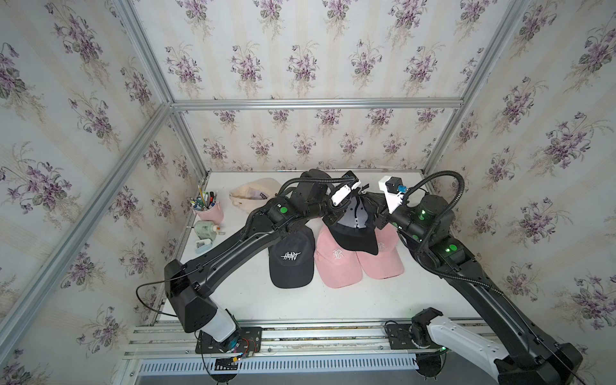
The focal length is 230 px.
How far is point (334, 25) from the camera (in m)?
0.80
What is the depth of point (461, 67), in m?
0.89
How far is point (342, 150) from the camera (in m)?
1.20
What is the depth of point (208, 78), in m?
0.91
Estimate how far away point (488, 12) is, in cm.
76.0
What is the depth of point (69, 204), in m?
0.57
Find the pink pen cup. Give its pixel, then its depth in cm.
(205, 205), 99.1 cm
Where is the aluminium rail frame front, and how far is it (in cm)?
(316, 347), 74.2 cm
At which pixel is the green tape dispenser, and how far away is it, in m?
(205, 229), 0.925 m
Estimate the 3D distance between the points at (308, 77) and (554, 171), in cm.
84.5
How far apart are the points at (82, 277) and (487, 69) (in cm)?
142.2
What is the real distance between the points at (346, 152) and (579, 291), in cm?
91.8
